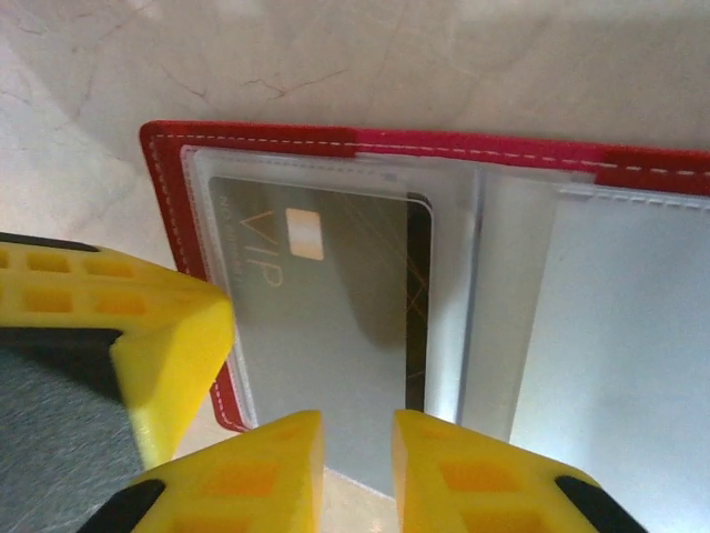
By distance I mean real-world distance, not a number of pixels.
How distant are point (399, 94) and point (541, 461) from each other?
66 millimetres

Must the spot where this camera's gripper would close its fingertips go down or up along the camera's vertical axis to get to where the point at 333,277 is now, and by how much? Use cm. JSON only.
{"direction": "up", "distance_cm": 3.3}

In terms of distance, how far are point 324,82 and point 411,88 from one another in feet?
0.061

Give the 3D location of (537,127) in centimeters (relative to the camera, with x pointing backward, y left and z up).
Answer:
(-7.0, -3.1, 2.3)

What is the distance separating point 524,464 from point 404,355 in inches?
1.57

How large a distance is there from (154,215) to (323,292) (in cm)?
6.5

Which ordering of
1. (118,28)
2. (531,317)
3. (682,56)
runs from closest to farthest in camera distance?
(682,56) → (531,317) → (118,28)

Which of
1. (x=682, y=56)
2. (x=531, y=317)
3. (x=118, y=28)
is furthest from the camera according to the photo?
(x=118, y=28)

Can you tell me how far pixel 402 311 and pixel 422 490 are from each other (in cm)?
4.3

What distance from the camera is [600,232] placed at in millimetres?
72

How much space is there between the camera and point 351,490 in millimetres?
143

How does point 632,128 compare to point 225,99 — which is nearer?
point 632,128

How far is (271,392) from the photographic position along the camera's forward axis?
0.446 feet

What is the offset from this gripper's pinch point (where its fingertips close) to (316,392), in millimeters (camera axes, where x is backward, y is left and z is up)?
(-32, 11, -1)

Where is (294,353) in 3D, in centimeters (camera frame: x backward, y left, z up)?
(-12.2, 1.5, -2.4)

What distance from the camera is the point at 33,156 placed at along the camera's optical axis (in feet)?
0.518

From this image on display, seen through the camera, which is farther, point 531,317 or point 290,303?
point 290,303

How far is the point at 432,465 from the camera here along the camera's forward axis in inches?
2.61

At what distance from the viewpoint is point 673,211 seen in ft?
0.215

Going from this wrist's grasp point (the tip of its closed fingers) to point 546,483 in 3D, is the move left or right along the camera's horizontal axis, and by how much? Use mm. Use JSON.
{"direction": "right", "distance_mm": 26}

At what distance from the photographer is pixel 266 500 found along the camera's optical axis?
0.191ft

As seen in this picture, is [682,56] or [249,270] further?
[249,270]

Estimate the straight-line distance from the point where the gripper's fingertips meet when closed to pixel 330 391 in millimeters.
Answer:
30

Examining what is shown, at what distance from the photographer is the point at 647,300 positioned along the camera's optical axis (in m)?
0.073

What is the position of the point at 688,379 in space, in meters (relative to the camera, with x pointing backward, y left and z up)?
(-0.074, -0.058, -0.019)

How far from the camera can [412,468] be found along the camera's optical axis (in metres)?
0.066

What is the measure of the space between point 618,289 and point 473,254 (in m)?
0.025
